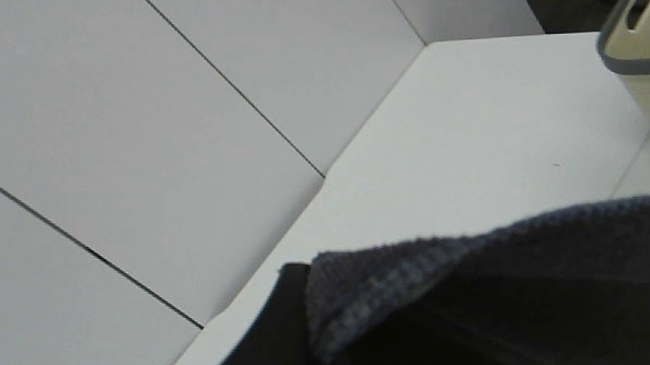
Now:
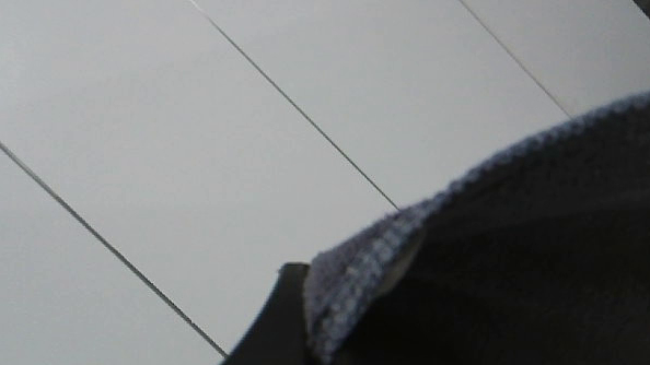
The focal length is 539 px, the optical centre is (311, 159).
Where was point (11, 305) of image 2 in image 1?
out of view
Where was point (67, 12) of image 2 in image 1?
out of view
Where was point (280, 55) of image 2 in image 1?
out of view
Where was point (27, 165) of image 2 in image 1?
out of view
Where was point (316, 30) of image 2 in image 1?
out of view
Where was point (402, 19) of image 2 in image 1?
out of view
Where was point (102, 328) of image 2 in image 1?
out of view
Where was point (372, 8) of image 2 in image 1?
out of view
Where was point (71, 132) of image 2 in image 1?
out of view
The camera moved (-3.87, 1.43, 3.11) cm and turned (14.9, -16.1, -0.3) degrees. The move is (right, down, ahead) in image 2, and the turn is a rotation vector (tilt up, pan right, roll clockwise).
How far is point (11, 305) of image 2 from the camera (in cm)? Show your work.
In image 1: out of view, so can't triangulate
Depth ≈ 81.1 cm
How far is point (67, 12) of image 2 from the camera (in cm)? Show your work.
In image 1: out of view, so can't triangulate
Depth ≈ 87.6 cm
